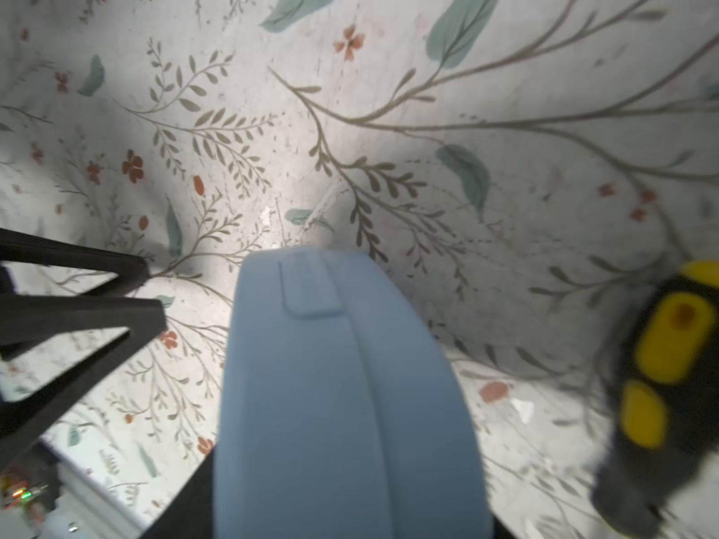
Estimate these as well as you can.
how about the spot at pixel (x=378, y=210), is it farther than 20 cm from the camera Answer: No
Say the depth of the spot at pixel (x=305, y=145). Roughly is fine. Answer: 12 cm
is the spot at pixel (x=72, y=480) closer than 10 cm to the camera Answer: No
